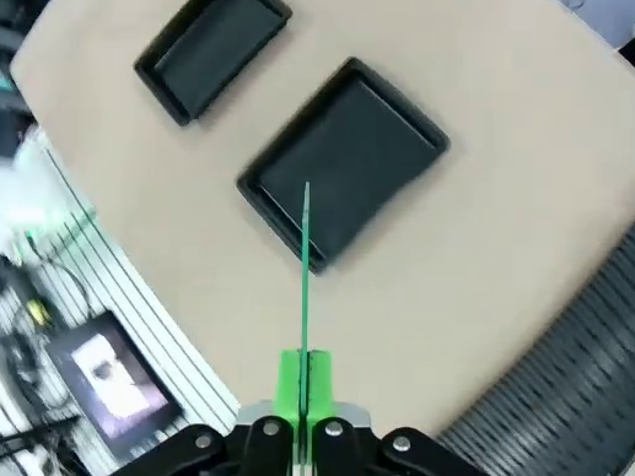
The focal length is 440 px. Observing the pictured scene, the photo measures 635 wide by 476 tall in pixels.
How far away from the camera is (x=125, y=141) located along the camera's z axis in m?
0.563

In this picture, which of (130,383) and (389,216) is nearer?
(389,216)

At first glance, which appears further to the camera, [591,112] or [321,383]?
[591,112]

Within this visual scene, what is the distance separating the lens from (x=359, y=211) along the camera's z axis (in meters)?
0.458

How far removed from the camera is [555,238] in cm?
39.5

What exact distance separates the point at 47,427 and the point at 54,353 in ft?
0.997

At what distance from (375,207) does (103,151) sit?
405 mm

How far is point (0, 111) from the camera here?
194.5 cm

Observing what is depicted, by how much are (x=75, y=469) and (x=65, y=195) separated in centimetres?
61.0

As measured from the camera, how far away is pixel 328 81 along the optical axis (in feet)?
1.438

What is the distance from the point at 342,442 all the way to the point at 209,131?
0.478 meters

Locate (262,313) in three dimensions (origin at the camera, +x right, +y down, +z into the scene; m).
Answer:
(-0.063, 0.086, 0.494)

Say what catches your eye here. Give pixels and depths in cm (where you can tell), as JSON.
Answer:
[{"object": "BCB", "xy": [306, 260]}, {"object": "black slotted rack", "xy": [604, 350], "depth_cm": 35.6}]

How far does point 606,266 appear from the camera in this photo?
0.360 m

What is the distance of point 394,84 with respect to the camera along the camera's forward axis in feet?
1.475

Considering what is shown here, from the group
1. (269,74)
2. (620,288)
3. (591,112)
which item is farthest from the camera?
(269,74)

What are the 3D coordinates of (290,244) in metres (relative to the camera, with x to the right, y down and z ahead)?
(-0.027, 0.007, 0.444)

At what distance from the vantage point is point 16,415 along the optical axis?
31.10 inches
